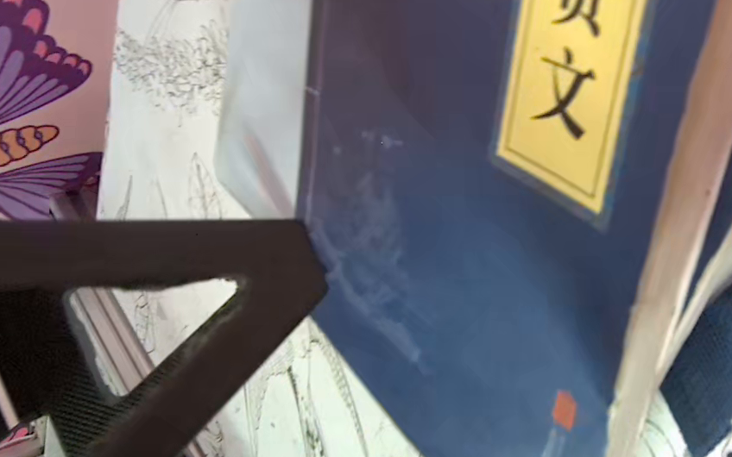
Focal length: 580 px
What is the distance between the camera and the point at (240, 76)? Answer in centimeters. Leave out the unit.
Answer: 23.6
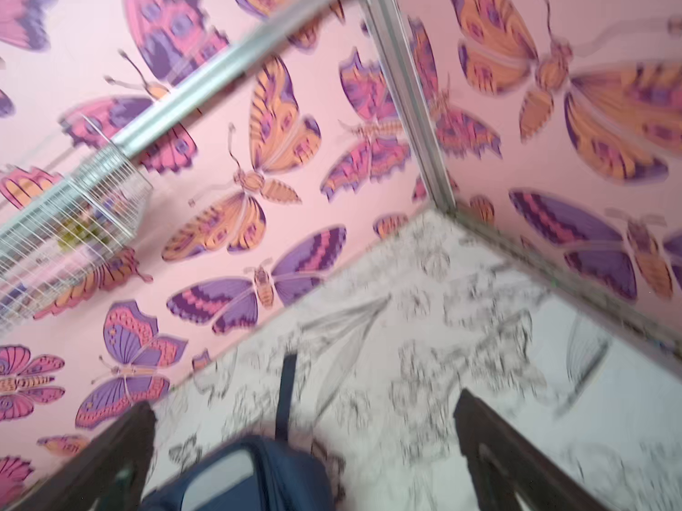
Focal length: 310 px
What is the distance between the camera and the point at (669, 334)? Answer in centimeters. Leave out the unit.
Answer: 36.3
